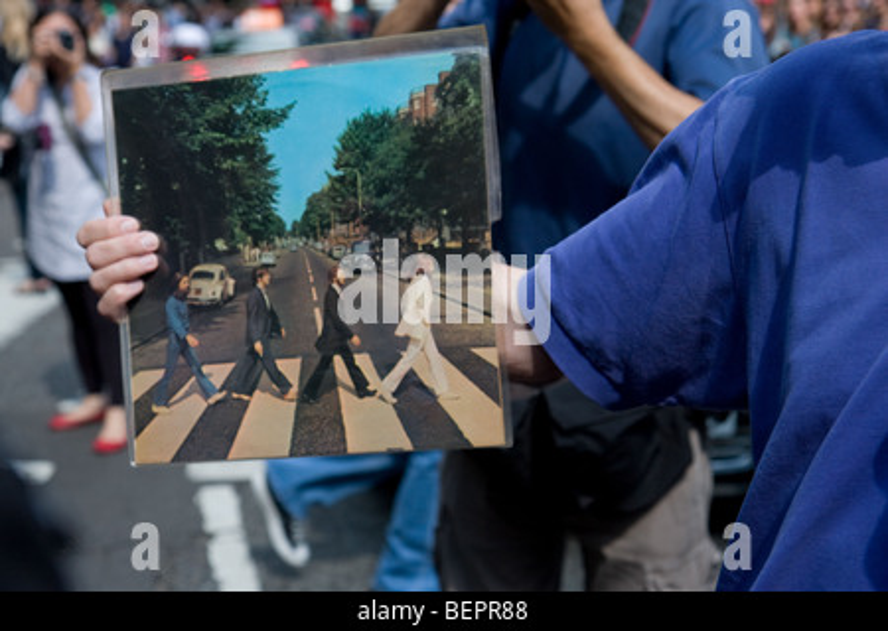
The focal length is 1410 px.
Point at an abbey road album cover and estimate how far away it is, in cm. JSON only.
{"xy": [312, 249], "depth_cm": 121.4}
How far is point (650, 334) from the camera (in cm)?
120.9
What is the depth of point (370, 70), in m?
1.188
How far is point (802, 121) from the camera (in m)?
1.116
